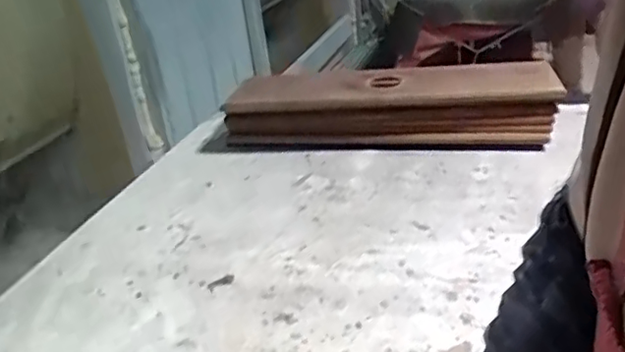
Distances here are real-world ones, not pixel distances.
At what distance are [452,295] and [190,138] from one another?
807 mm

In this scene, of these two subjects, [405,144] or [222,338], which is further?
[405,144]

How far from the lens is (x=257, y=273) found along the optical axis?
0.843m

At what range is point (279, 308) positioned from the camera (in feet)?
2.584

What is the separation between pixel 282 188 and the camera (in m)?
1.097

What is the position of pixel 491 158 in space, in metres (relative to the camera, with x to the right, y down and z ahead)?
(0.333, -0.032, 1.106)

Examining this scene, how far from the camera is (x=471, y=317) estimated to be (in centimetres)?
72.4

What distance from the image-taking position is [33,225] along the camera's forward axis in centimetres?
218.7

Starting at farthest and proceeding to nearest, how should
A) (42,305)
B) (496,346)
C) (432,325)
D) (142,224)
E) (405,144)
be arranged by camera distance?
(405,144)
(142,224)
(42,305)
(432,325)
(496,346)

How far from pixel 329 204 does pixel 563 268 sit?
0.654 meters

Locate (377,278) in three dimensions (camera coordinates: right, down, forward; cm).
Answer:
(8.8, 13.9, 80.5)

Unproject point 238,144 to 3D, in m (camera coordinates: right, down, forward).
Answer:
(-0.154, -0.066, 1.241)

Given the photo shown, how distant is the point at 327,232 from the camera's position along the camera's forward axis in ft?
3.094

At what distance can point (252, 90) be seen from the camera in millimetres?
1221

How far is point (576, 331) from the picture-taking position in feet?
1.287

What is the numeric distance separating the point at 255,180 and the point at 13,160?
1.016 meters

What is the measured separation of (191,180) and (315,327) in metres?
0.516

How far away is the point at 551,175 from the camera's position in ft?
3.371

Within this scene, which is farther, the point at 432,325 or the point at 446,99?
the point at 446,99

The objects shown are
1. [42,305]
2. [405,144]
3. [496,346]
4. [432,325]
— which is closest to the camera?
[496,346]

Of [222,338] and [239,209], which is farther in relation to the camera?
[239,209]

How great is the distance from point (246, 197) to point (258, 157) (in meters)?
0.148

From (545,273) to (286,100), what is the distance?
0.888 meters
